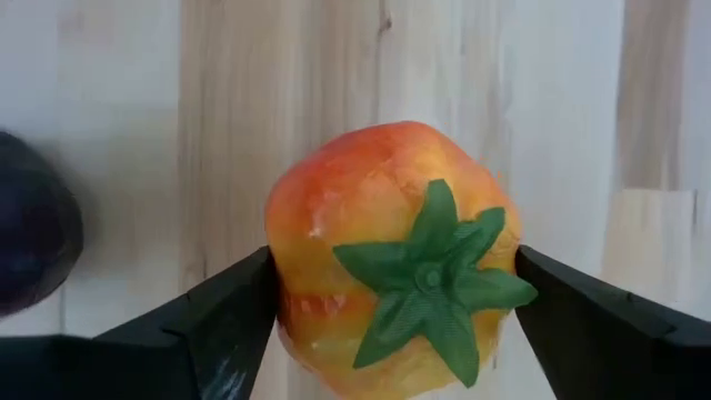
(1) Is the dark purple ball to the gripper's left or to its right? Reply in plain English.
Solution: Going by the photo, left.
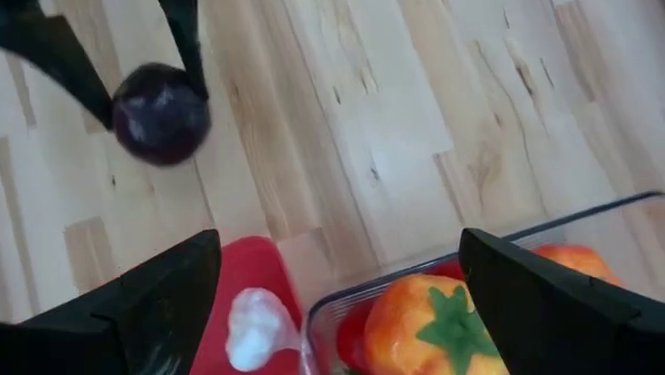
(2) Is the dark purple foil-skinned ball to the gripper's left or to its right? Reply in plain English.
Solution: Going by the photo, left.
